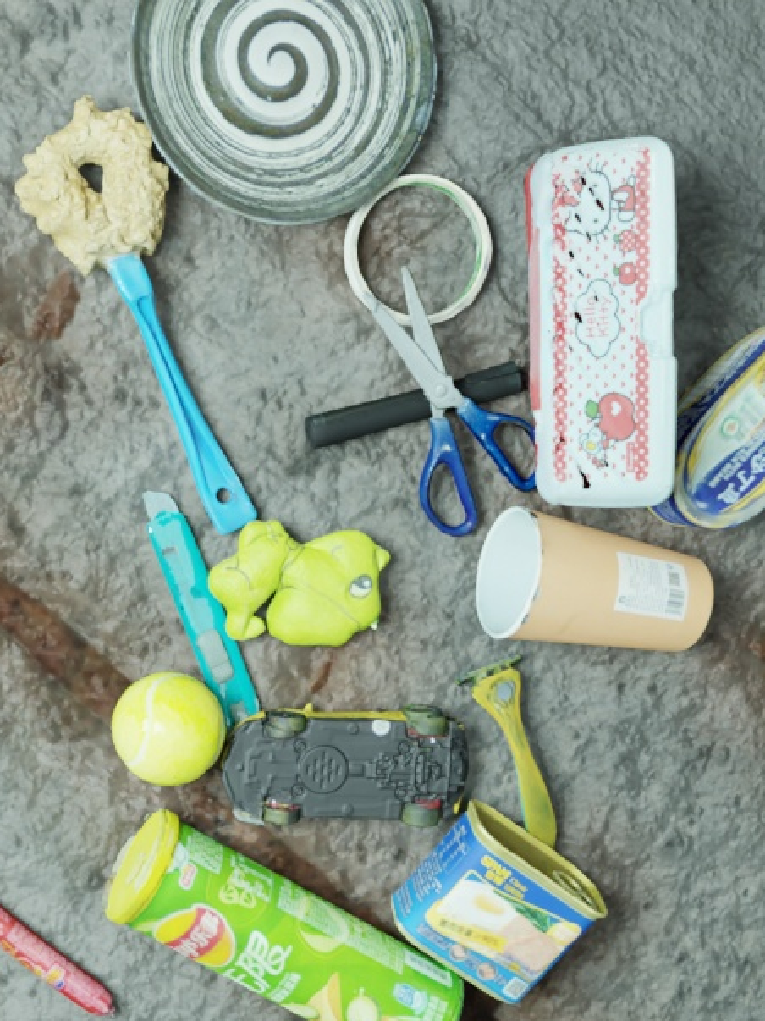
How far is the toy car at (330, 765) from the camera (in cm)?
92.6
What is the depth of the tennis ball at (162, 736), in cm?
89.4
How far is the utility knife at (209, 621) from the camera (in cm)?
91.4
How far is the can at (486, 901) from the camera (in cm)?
93.9
